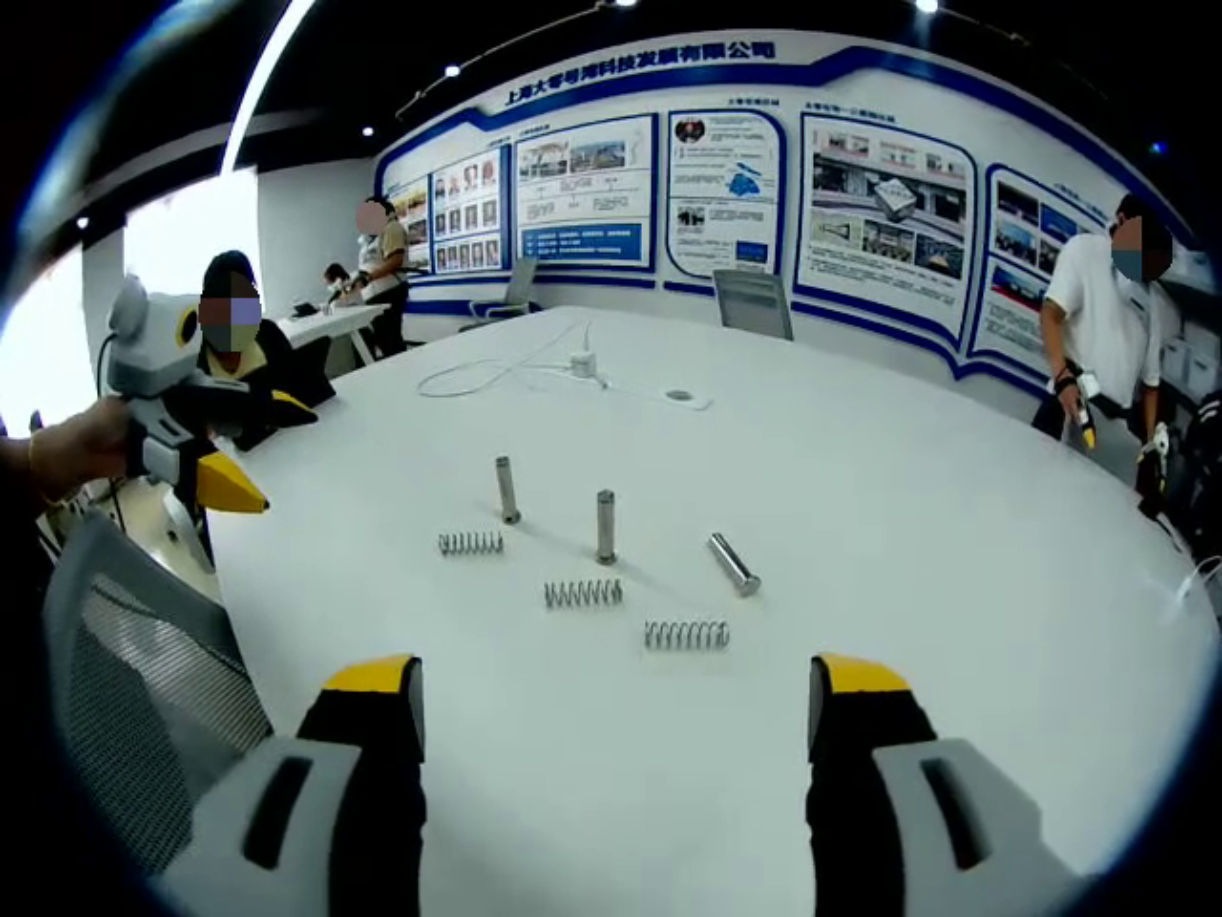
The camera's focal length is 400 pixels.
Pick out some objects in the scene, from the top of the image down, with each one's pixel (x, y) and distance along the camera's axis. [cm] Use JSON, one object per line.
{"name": "gray mesh chair", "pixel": [751, 302], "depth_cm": 145.1}
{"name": "gray mesh chair", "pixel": [514, 302], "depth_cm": 265.1}
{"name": "white power adapter", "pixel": [583, 363], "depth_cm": 62.1}
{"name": "metal pin", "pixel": [606, 499], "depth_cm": 26.6}
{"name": "metal pin", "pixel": [510, 514], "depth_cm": 32.8}
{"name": "metal spring", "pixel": [474, 541], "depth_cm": 30.5}
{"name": "metal pin", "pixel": [745, 583], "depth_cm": 26.1}
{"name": "metal spring", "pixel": [606, 591], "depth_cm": 26.6}
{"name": "metal spring", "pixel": [657, 635], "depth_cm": 23.5}

